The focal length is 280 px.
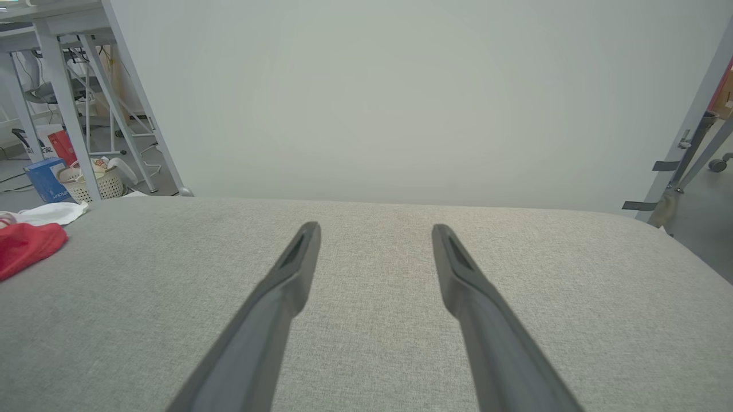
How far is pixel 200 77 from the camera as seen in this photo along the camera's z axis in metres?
0.600

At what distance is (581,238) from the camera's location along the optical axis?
0.355 meters

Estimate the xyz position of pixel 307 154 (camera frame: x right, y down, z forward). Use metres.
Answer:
(-0.128, -0.114, 0.637)

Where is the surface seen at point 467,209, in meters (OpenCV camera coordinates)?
(0.153, 0.006, 0.421)

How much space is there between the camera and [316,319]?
0.255 metres

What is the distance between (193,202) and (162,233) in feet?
0.334

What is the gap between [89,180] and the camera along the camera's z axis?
0.980m

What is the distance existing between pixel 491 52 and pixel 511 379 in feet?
1.719

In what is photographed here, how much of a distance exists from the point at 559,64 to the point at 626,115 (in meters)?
0.150

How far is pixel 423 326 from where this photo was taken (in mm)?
248

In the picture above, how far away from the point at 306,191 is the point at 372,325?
488 millimetres

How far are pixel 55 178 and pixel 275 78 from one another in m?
1.403

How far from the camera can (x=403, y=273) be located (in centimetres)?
30.2

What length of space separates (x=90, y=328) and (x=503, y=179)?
64.4 cm

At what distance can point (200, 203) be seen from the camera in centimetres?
47.2

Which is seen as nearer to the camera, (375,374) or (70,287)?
(375,374)

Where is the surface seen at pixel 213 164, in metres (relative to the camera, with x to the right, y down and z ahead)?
(-0.383, -0.104, 0.716)

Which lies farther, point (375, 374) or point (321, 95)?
point (321, 95)

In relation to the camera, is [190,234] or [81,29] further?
[81,29]

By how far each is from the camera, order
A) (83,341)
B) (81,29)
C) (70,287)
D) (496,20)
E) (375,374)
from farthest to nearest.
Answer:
1. (81,29)
2. (496,20)
3. (70,287)
4. (83,341)
5. (375,374)

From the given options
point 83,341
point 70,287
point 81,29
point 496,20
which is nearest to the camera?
point 83,341

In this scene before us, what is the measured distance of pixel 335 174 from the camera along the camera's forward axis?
647 millimetres

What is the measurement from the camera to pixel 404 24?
18.22 inches
